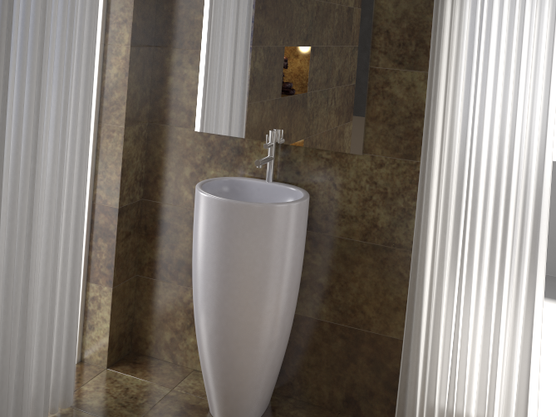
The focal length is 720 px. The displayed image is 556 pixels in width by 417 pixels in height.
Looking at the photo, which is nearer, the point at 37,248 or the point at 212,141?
the point at 37,248

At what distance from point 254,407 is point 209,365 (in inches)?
9.5

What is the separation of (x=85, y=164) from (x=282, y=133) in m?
0.83

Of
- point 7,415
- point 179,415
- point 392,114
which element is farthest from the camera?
point 179,415

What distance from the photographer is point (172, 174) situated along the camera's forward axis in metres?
3.33

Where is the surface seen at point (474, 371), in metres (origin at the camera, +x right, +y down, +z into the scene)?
(0.75, 0.60, 3.02)

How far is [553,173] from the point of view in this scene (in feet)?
17.1

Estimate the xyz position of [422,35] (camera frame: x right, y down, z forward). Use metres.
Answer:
(0.58, -0.67, 2.80)

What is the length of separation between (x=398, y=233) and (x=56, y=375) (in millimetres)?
1435

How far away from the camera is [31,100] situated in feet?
8.01

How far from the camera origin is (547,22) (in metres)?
2.61

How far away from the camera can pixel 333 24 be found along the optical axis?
2912mm

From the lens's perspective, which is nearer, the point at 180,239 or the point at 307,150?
the point at 307,150

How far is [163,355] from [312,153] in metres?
1.20

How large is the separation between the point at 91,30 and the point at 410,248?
1529mm

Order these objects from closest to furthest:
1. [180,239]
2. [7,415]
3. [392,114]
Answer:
[7,415] → [392,114] → [180,239]

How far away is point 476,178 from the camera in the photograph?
2.82m

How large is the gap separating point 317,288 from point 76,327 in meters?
0.99

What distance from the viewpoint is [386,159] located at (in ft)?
9.73

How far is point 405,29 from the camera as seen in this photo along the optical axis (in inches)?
111

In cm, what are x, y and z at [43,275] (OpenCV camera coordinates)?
(-86, 24, 275)

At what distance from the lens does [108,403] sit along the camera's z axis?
314 centimetres
